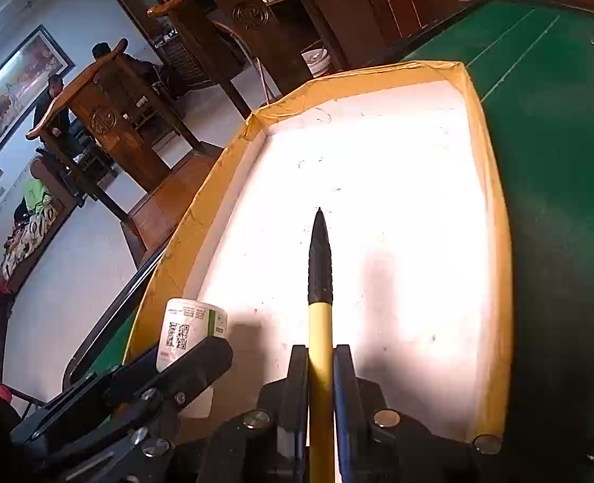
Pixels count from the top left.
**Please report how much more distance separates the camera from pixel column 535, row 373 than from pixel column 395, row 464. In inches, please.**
1.8

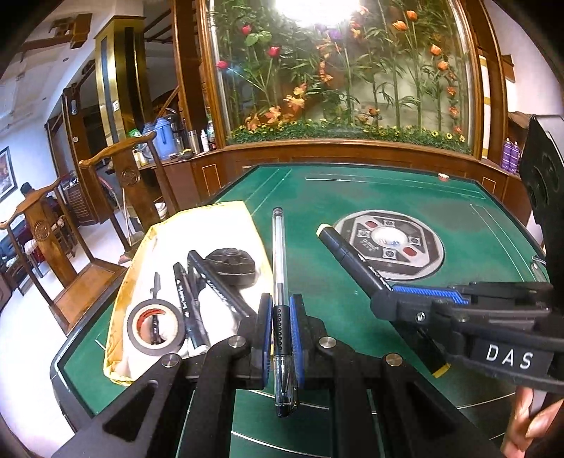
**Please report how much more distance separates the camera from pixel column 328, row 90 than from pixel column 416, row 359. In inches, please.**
36.2

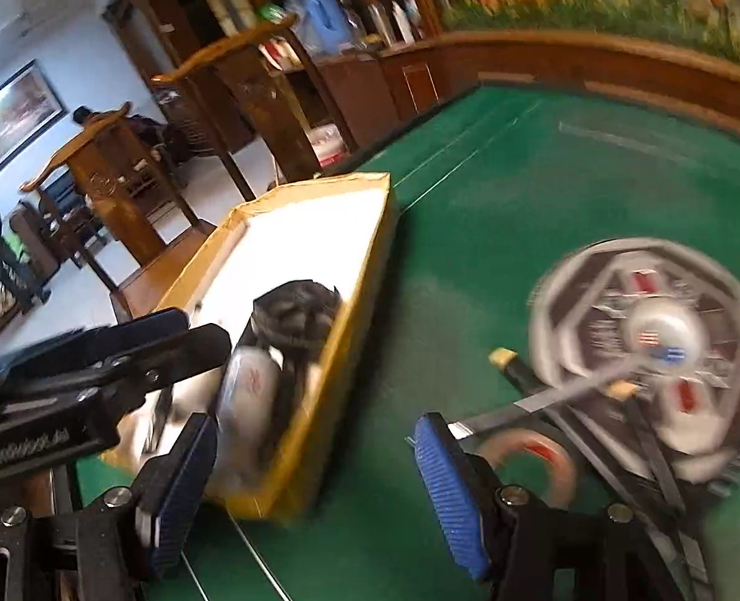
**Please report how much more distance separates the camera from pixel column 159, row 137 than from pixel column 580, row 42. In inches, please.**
95.1

